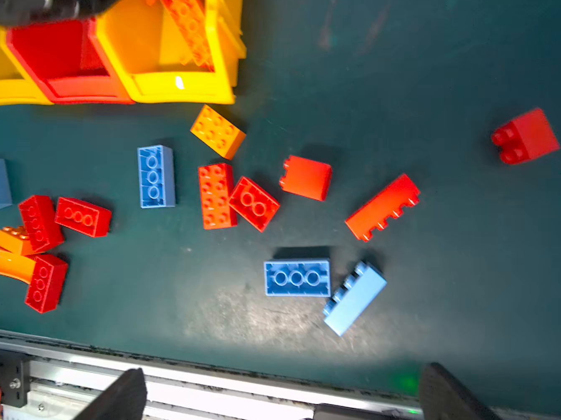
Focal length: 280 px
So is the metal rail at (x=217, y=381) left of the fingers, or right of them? left
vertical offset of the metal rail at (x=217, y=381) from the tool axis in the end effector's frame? down 208 mm
